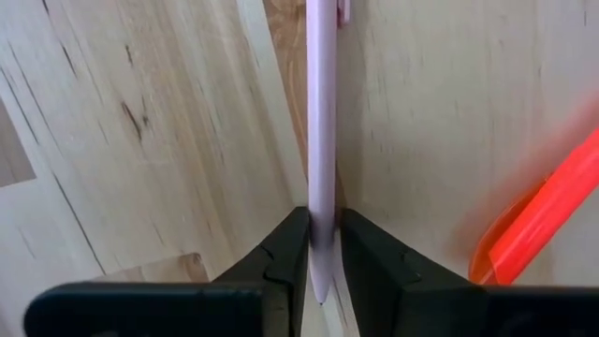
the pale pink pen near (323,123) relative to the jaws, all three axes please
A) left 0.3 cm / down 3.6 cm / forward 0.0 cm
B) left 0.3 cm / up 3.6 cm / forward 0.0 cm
B) left 0.3 cm / up 3.6 cm / forward 0.0 cm
